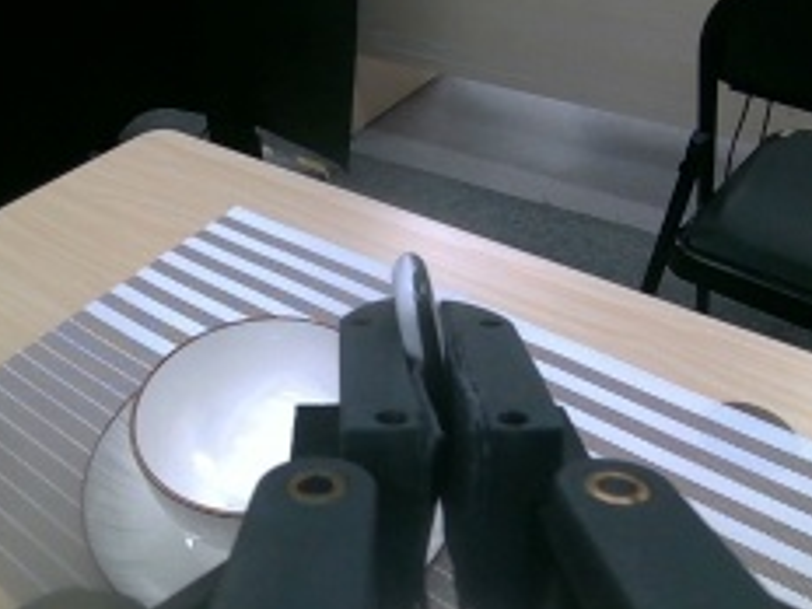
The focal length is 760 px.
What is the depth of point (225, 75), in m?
1.677
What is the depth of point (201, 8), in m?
1.602
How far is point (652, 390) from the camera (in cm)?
42.5
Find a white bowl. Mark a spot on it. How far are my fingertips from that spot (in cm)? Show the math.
Where the fingertips would meet: at (411, 360), depth ~ 11.2 cm
White bowl: at (225, 386), depth ~ 36.7 cm
Forward = object depth - fingertip depth = 36.7 - 11.2 = 25.5 cm
Right of the fingertips ~ -6.9 cm
Down from the fingertips ~ 2.8 cm
Straight-line distance = sqrt(forward**2 + right**2 + down**2) = sqrt(25.5**2 + (-6.9)**2 + 2.8**2) = 26.6 cm
